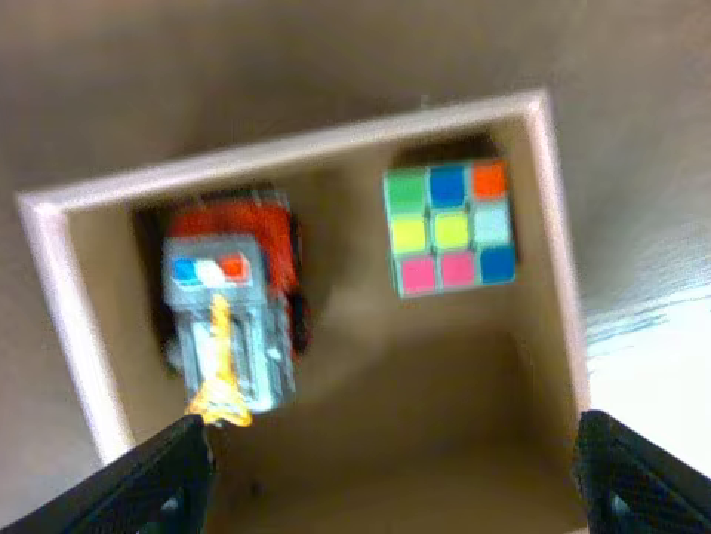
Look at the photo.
- Along the gripper's axis, how far is the small toy car at pixel (230, 246) ahead of the jaws, in centimeters? Leave out the unit.
= 11.8
- Determine if the small toy car at pixel (230, 246) is positioned left of the end effector.
= yes
